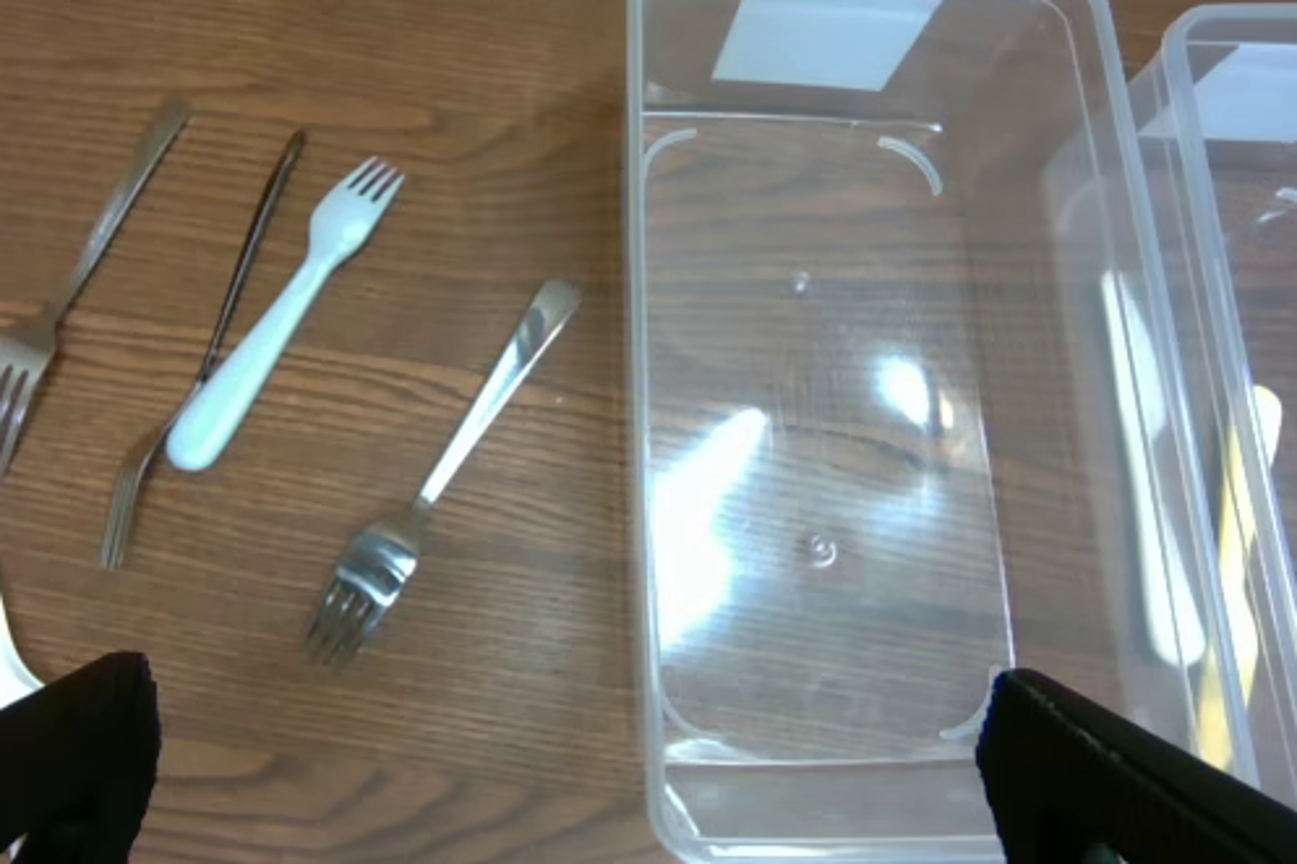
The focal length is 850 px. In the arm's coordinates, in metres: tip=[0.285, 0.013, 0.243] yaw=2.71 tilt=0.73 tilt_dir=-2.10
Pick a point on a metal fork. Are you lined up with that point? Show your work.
Metal fork: at (382, 554)
Where the gripper would land if lowered vertically: (511, 648)
Error right in the image ≈ -0.053 m
Error up in the image ≈ 0.035 m
Image right, in the arm's axes = (cos(yaw), sin(yaw)) = (cos(2.71), sin(2.71)) = (-0.908, 0.418)
Image up, in the arm's axes = (-sin(yaw), cos(yaw)) = (-0.418, -0.908)
Move = error right × image right + error up × image up = -0.053 × (-0.908, 0.418) + 0.035 × (-0.418, -0.908) = (0.033, -0.054) m
Goal = tip + move = (0.285, 0.013) + (0.033, -0.054) = (0.318, -0.041) m
Length of the move = √(0.033² + (-0.054)²) = 0.063 m
Lined up (within 0.02 m)? 0.063 ≥ 0.02, so no
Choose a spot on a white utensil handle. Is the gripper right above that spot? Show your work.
White utensil handle: at (215, 411)
Where the gripper would land if lowered vertically: (511, 648)
Error right in the image ≈ -0.123 m
Error up in the image ≈ 0.091 m
Image right, in the arm's axes = (cos(yaw), sin(yaw)) = (cos(2.71), sin(2.71)) = (-0.908, 0.418)
Image up, in the arm's axes = (-sin(yaw), cos(yaw)) = (-0.418, -0.908)
Move = error right × image right + error up × image up = -0.123 × (-0.908, 0.418) + 0.091 × (-0.418, -0.908) = (0.074, -0.134) m
Goal = tip + move = (0.285, 0.013) + (0.074, -0.134) = (0.359, -0.121) m
Length of the move = √(0.074² + (-0.134)²) = 0.153 m
Lined up (within 0.02 m)? 0.153 ≥ 0.02, so no
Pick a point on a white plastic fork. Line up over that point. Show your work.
White plastic fork: at (348, 212)
Where the gripper would land if lowered vertically: (511, 648)
Error right in the image ≈ -0.077 m
Error up in the image ≈ 0.181 m
Image right, in the arm's axes = (cos(yaw), sin(yaw)) = (cos(2.71), sin(2.71)) = (-0.908, 0.418)
Image up, in the arm's axes = (-sin(yaw), cos(yaw)) = (-0.418, -0.908)
Move = error right × image right + error up × image up = -0.077 × (-0.908, 0.418) + 0.181 × (-0.418, -0.908) = (-0.006, -0.197) m
Goal = tip + move = (0.285, 0.013) + (-0.006, -0.197) = (0.279, -0.184) m
Length of the move = √((-0.006)² + (-0.197)²) = 0.197 m
Lined up to begin with (within 0.02 m)? 0.197 ≥ 0.02, so no
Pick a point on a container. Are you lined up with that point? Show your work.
Container: at (1269, 92)
Where the gripper would land if lowered vertically: (511, 648)
Error right in the image ≈ 0.323 m
Error up in the image ≈ 0.237 m
Image right, in the arm's axes = (cos(yaw), sin(yaw)) = (cos(2.71), sin(2.71)) = (-0.908, 0.418)
Image up, in the arm's axes = (-sin(yaw), cos(yaw)) = (-0.418, -0.908)
Move = error right × image right + error up × image up = 0.323 × (-0.908, 0.418) + 0.237 × (-0.418, -0.908) = (-0.392, -0.080) m
Goal = tip + move = (0.285, 0.013) + (-0.392, -0.080) = (-0.107, -0.067) m
Length of the move = √((-0.392)² + (-0.080)²) = 0.400 m
Lined up (within 0.02 m)? 0.400 ≥ 0.02, so no
